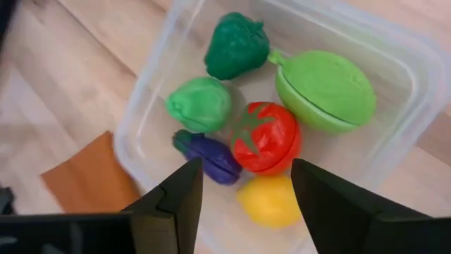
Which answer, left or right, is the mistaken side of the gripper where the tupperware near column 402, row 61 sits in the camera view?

Left

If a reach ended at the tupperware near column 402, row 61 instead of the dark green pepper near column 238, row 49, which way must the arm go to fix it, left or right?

Left

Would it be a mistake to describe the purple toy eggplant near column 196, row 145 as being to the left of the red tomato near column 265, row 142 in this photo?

No

